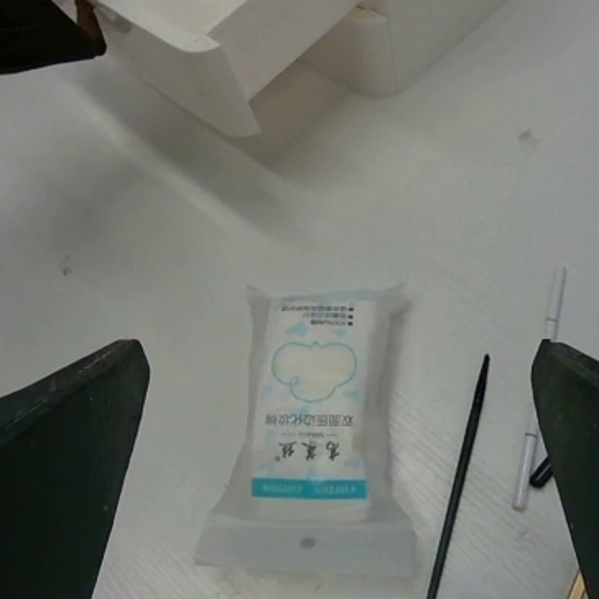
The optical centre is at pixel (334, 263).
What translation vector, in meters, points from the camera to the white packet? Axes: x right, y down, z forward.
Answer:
(-0.012, 0.086, 0.347)
